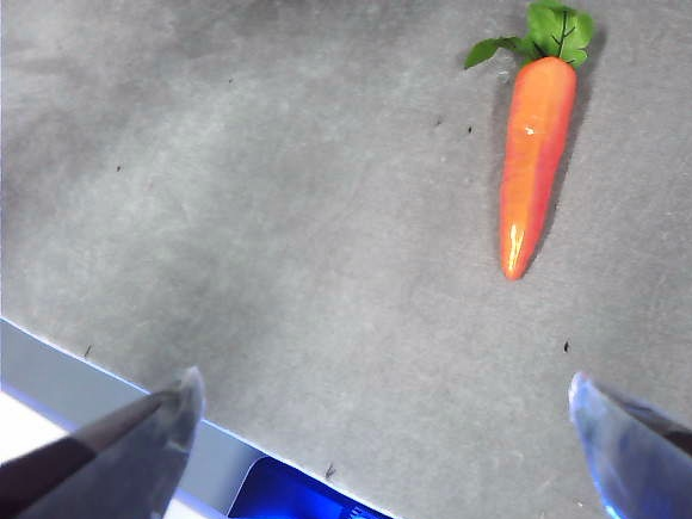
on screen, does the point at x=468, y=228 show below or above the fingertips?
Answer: Above
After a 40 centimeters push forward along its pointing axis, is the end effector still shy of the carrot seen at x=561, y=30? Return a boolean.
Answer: False
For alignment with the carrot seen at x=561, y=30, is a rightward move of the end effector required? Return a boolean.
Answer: True
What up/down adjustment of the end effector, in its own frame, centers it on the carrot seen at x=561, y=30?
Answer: Up by 9.9 centimeters
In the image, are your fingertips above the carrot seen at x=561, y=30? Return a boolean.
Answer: False
